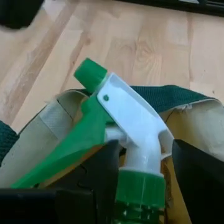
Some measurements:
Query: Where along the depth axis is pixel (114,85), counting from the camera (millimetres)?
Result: It's roughly 111 millimetres from the lens.
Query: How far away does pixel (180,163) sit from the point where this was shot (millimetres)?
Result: Looks like 92 millimetres.
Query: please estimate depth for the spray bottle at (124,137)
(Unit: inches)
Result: Roughly 4.3 inches.
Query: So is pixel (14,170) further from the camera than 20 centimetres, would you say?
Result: no
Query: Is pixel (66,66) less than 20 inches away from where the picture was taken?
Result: yes
